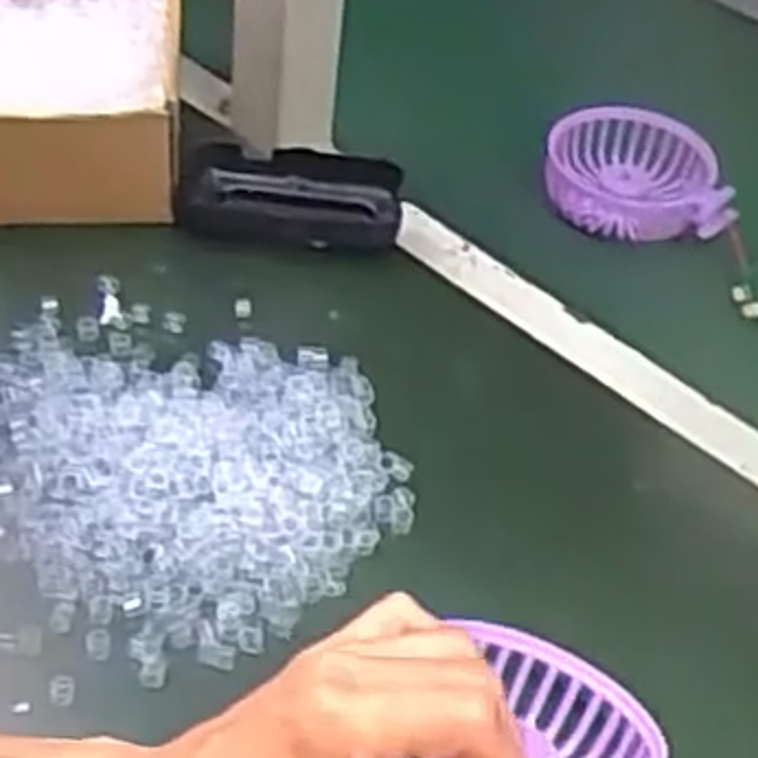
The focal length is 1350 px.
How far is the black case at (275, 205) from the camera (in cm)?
67.4
